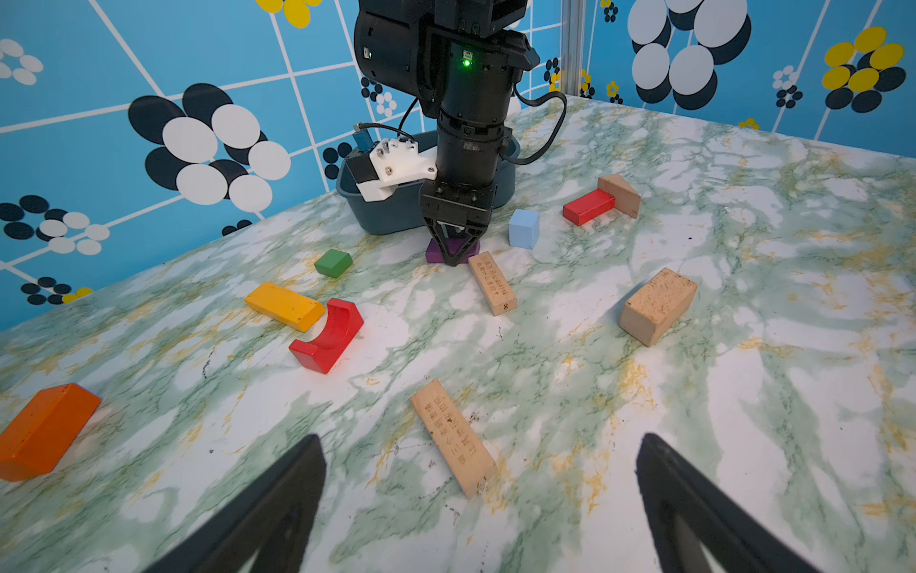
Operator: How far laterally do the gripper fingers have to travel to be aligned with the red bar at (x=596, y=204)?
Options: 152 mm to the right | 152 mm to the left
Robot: 152 mm to the right
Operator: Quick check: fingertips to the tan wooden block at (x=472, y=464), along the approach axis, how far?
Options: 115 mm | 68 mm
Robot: 68 mm
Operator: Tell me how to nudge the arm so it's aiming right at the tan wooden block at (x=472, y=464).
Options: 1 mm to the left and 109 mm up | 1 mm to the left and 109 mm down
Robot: 1 mm to the left and 109 mm down
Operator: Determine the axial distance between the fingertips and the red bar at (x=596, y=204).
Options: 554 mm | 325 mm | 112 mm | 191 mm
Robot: 325 mm
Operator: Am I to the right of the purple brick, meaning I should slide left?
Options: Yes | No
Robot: Yes
